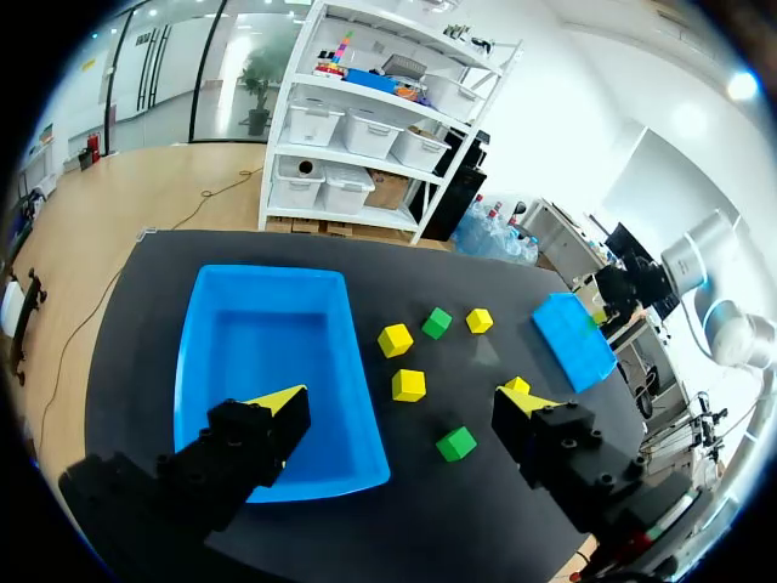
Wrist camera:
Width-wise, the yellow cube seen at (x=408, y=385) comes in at 1.5in.
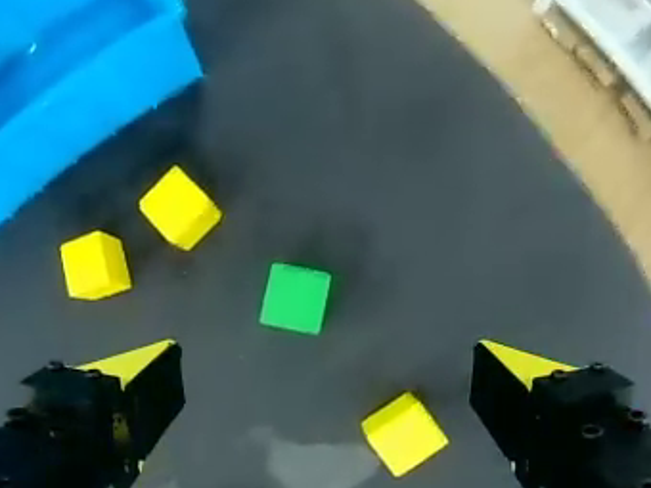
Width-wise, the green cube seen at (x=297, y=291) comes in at 1.2in.
